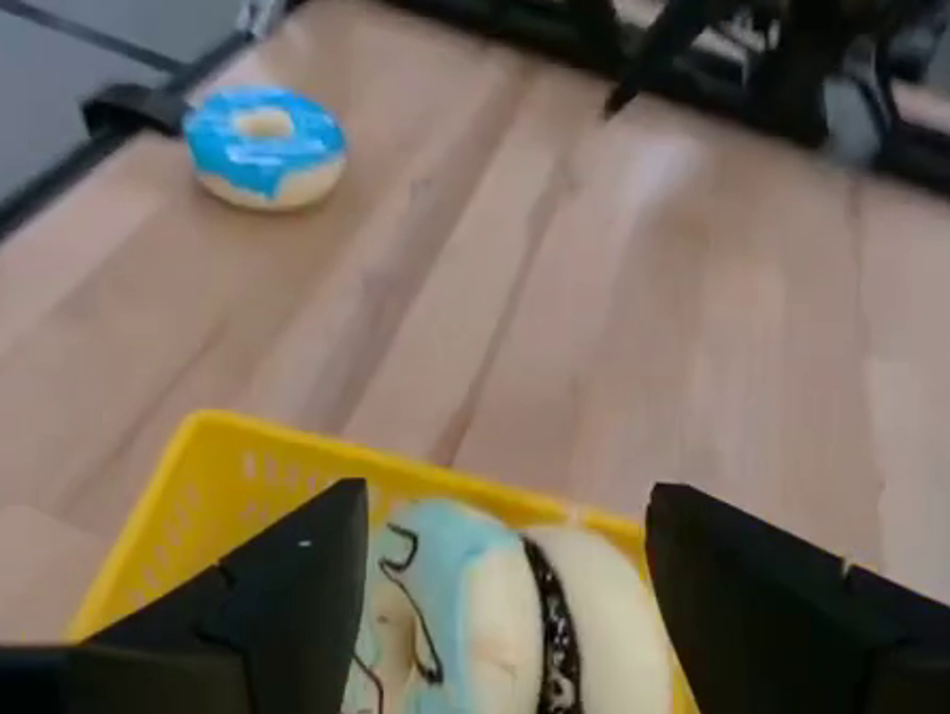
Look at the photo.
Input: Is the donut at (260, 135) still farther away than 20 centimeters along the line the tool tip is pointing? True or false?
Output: true
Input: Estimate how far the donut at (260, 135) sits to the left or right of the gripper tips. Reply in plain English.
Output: Maybe 10.2 centimeters to the left.
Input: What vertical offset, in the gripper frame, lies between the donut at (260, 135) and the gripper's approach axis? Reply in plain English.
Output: That's 5.4 centimeters up, gripper frame.
